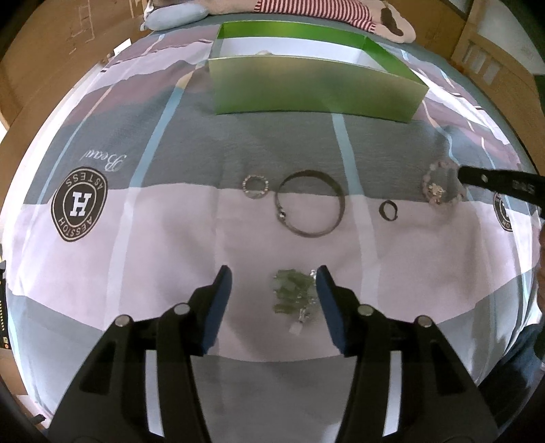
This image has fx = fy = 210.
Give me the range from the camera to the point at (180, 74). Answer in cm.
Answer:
about 25.2 centimeters
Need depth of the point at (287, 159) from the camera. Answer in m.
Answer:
about 0.188 meters
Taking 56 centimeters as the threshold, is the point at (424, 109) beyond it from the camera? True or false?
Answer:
false
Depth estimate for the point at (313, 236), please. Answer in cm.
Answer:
about 15.8 centimeters
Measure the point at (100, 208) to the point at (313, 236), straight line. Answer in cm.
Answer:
about 20.0 centimeters
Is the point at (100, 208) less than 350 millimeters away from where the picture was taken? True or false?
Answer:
true
